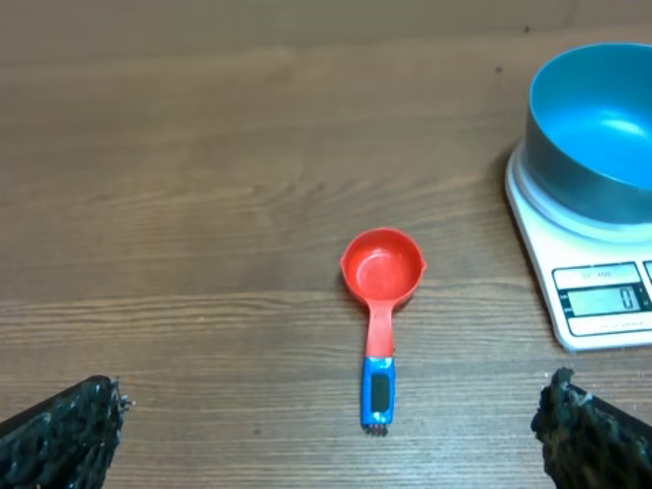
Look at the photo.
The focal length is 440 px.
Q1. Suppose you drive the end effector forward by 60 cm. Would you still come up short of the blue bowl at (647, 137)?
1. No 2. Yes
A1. 1

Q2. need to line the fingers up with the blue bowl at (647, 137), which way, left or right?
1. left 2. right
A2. 2

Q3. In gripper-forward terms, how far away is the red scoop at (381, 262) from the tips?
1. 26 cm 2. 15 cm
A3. 1

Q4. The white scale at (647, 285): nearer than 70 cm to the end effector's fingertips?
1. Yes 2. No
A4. 1

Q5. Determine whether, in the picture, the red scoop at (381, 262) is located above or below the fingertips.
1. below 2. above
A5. 2

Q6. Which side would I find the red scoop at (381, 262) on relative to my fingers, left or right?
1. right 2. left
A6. 1

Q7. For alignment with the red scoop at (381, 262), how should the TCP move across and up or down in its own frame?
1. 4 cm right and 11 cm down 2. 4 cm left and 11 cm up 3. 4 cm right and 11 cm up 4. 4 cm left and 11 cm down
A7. 1

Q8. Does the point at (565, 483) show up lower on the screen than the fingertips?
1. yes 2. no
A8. 1

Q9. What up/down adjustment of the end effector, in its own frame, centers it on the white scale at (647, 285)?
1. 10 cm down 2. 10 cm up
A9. 1

